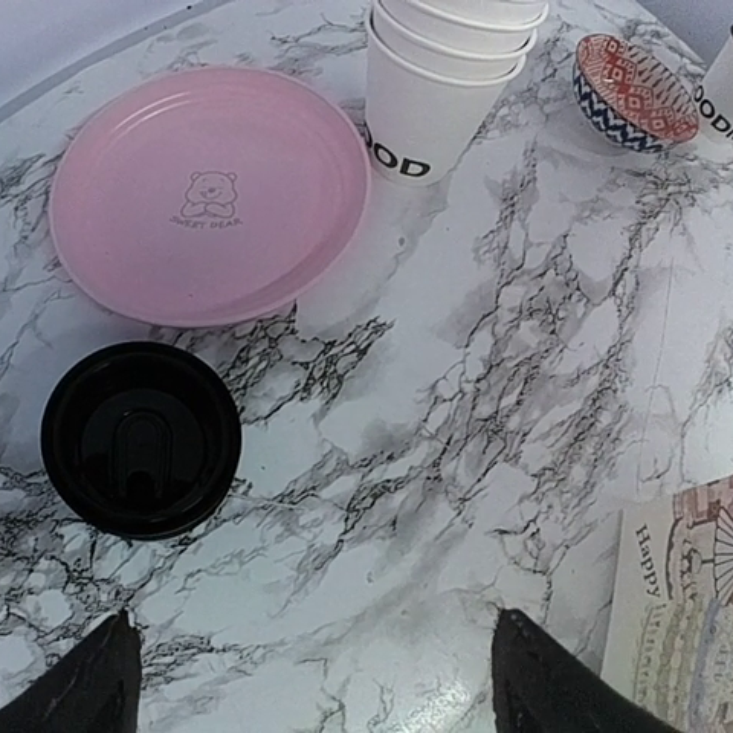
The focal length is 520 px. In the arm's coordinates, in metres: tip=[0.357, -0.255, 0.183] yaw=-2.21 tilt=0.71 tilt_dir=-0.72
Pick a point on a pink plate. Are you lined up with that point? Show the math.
Pink plate: at (211, 190)
Spot straight below the gripper: (294, 566)
Offset right in the image ≈ -0.053 m
Offset up in the image ≈ 0.225 m
Image right, in the arm's axes = (cos(yaw), sin(yaw)) = (cos(-2.21), sin(-2.21)) = (-0.597, -0.803)
Image up, in the arm's axes = (-sin(yaw), cos(yaw)) = (0.803, -0.597)
Move = offset right × image right + offset up × image up = -0.053 × (-0.597, -0.803) + 0.225 × (0.803, -0.597) = (0.212, -0.092) m
Goal = tip + move = (0.357, -0.255) + (0.212, -0.092) = (0.569, -0.347) m
Distance to move = √(0.212² + (-0.092)²) = 0.231 m
Lined up (within 0.02 m)? 0.231 ≥ 0.02, so no
